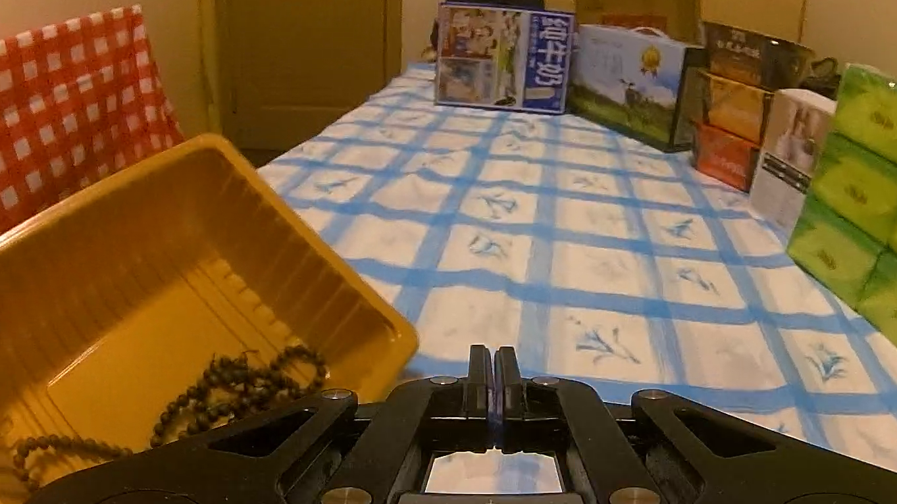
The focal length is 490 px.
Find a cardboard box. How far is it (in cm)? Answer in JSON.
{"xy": [499, 56], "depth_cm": 98.6}
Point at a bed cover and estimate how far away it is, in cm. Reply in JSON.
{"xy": [573, 243], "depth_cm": 52.9}
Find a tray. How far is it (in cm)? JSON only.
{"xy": [178, 261], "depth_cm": 30.3}
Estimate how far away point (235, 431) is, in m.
0.070
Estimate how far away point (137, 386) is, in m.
0.234
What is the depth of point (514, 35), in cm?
96.5
